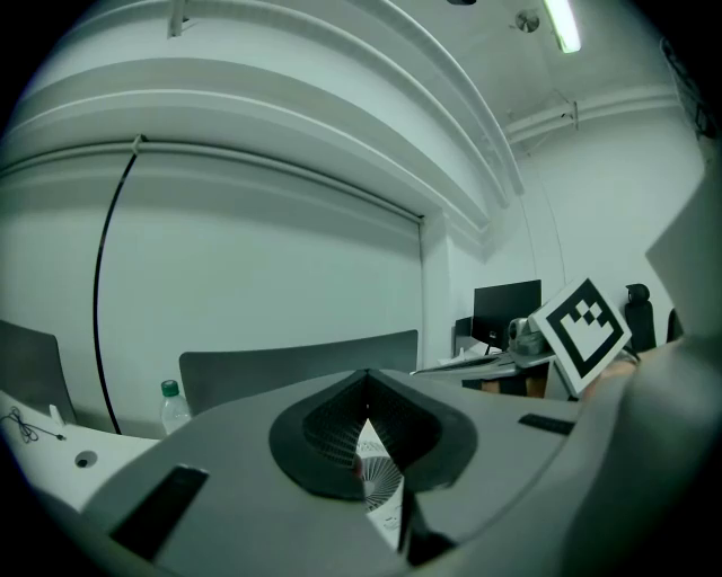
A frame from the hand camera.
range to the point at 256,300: 0.599 m
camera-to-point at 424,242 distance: 1.217 m
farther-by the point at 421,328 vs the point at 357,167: 0.411 m
